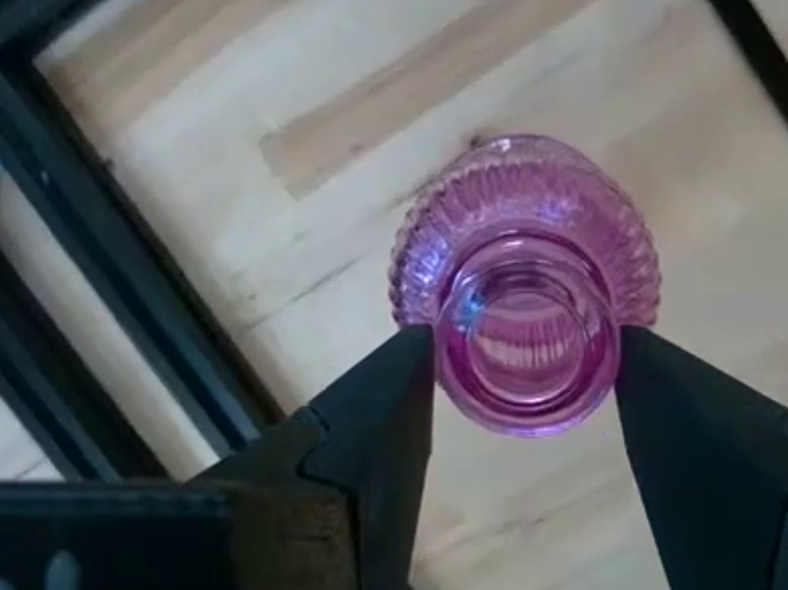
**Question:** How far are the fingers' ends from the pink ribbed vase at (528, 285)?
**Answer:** 0.7 in

